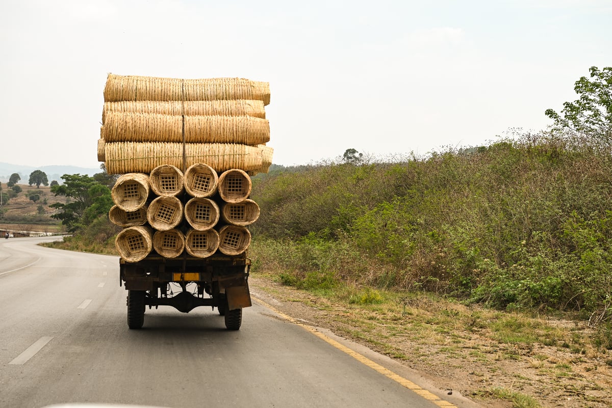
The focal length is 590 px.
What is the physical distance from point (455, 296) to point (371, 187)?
40.3ft

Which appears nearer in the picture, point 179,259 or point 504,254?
point 179,259

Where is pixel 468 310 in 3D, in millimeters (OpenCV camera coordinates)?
(3123, 2033, 11391)

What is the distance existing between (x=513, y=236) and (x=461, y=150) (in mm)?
10399

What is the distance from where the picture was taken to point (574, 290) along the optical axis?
10.8 metres

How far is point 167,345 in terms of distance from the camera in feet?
27.5

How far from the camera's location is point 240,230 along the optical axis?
8938mm

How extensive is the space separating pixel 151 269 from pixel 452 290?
25.1 feet

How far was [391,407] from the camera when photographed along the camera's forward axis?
215 inches

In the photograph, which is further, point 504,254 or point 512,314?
point 504,254

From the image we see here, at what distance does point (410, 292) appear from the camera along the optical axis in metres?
14.4

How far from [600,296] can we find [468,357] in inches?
144

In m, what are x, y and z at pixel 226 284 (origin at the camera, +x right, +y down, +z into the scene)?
(-1.21, 1.22, 9.05)

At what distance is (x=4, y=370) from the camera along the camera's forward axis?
21.5ft

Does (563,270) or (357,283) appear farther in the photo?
(357,283)

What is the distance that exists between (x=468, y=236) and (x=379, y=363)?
24.6ft

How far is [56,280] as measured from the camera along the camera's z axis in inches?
799

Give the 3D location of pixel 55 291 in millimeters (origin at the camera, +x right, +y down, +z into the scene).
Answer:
(-6800, 2380, 16125)

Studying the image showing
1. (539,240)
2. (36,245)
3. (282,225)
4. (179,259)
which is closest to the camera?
(179,259)

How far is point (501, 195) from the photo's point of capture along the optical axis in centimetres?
1535

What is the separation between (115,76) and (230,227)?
322cm

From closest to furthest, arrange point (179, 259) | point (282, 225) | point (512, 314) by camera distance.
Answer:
point (179, 259)
point (512, 314)
point (282, 225)

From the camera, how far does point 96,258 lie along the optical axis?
39625 mm
